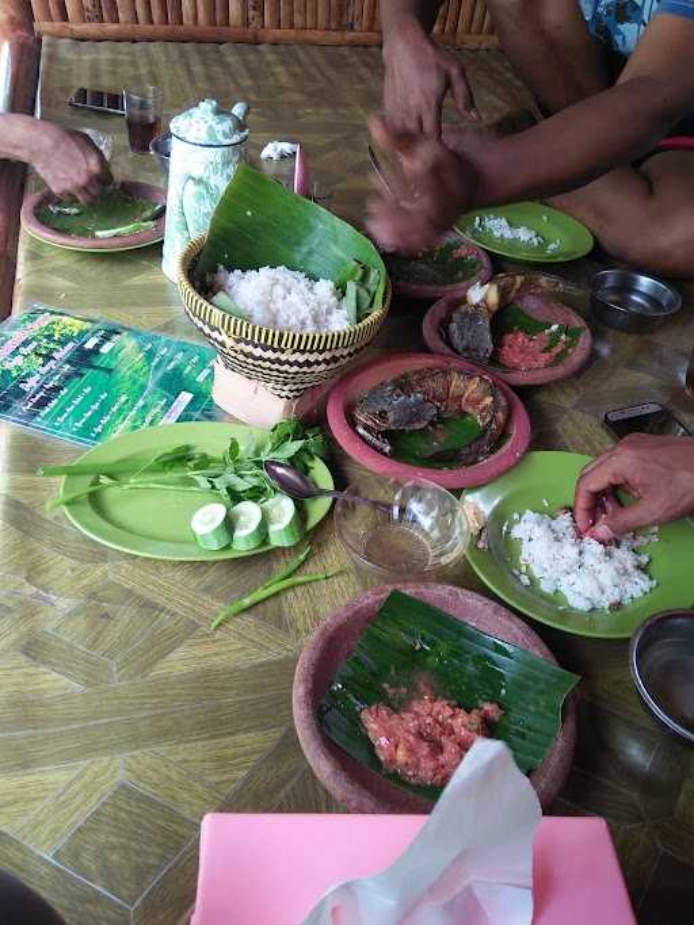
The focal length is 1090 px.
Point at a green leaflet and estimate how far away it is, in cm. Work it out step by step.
Pixel: (454, 677)
Edges: (340, 669), (565, 696)
Span in pixels = √((565 - 340)² + (696 - 669)²) = 227 px
Physical span ≈ 15.8 cm
Distance from the camera = focal length · physical span / span in pixels = 1090 · 15.8 / 227 = 75.9 cm
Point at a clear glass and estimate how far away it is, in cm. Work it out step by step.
Pixel: (403, 530)
Edges: (335, 511), (466, 547)
Span in pixels = √((466 - 335)² + (547 - 511)²) = 136 px
Physical span ≈ 11.0 cm
Distance from the camera = focal length · physical span / span in pixels = 1090 · 11.0 / 136 = 88.2 cm
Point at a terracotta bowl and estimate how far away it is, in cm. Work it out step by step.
Pixel: (342, 646)
Edges: (296, 708), (575, 695)
Span in pixels = √((575 - 296)² + (708 - 695)²) = 279 px
Physical span ≈ 18.9 cm
Distance from the camera = focal length · physical span / span in pixels = 1090 · 18.9 / 279 = 73.8 cm
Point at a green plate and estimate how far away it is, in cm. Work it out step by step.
Pixel: (166, 508)
Edges: (65, 508), (331, 476)
Span in pixels = √((331 - 65)² + (508 - 476)²) = 268 px
Physical span ≈ 21.2 cm
Distance from the camera = focal length · physical span / span in pixels = 1090 · 21.2 / 268 = 86.2 cm
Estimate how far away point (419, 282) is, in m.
1.18
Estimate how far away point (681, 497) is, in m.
0.88
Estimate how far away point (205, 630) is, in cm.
80.5
